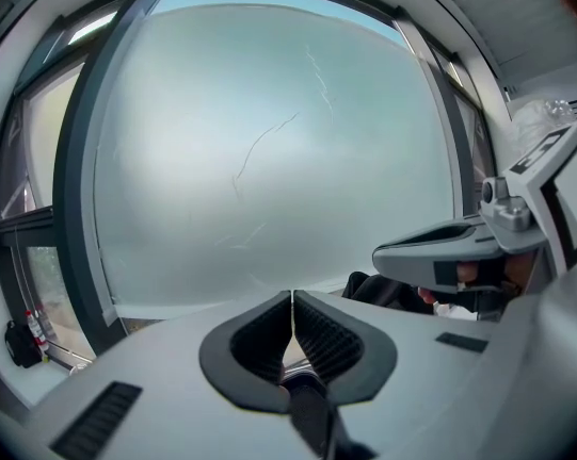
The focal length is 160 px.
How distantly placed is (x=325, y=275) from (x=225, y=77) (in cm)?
70.5

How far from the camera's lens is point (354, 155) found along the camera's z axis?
484mm

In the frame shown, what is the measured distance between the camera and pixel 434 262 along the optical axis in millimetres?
82

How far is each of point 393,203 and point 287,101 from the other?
1.714 ft

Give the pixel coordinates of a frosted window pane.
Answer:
[265, 153]

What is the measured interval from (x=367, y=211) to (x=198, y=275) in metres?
0.562

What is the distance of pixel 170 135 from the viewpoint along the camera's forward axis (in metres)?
0.345

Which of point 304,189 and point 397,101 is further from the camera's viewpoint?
point 397,101

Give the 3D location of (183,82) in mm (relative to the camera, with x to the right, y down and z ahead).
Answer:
(-326, -445, 324)

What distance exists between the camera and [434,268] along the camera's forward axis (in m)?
0.083

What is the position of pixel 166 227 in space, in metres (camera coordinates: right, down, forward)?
(-0.328, -0.001, 0.378)

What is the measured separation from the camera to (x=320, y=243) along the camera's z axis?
1.594 feet

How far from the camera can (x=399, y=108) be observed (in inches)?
20.37

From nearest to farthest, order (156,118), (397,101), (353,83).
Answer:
(156,118) → (353,83) → (397,101)

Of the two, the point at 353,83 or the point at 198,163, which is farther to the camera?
the point at 353,83

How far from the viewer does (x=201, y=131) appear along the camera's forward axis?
365mm

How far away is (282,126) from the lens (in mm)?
415

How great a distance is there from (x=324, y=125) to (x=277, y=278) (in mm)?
499
